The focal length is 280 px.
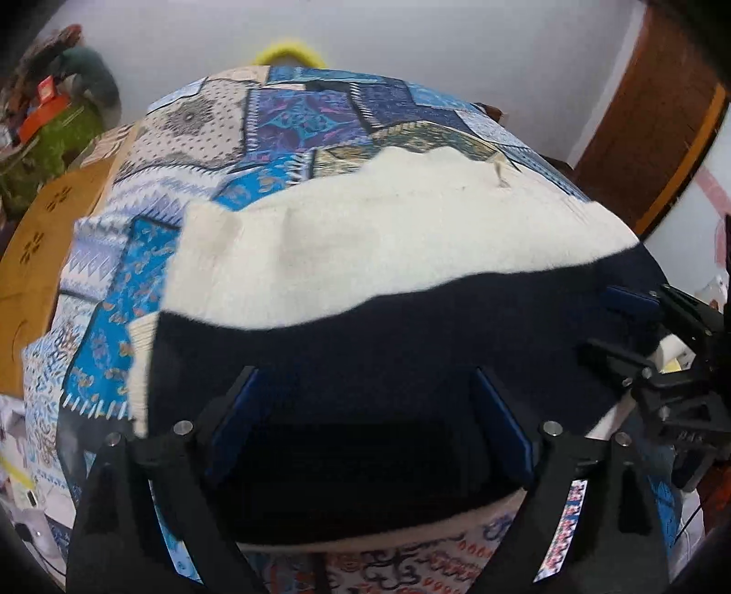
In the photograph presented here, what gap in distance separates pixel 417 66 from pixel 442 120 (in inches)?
39.24

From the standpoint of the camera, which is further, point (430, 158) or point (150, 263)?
point (150, 263)

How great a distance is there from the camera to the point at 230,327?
0.120 m

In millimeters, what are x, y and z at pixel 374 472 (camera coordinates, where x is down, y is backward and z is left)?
(66, -90, -3)

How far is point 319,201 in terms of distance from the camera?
0.559 ft

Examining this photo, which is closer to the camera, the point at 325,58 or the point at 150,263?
the point at 150,263

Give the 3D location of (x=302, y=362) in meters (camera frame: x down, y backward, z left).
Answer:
(0.028, -0.113, 0.027)

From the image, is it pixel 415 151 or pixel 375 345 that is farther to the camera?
pixel 415 151

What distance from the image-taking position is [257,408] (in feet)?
0.311

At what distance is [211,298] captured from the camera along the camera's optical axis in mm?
125

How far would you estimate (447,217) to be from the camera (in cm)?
17.0

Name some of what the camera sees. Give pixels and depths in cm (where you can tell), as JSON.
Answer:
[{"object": "wooden board", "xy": [40, 237]}, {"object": "patchwork bedspread", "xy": [292, 119], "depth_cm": 36.3}, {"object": "brown door", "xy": [648, 128]}]

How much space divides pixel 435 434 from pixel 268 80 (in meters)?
0.627

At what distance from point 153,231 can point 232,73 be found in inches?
16.53

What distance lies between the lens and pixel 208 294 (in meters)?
0.126

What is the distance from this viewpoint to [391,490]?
86 mm

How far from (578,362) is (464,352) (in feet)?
0.233

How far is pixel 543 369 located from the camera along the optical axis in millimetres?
114
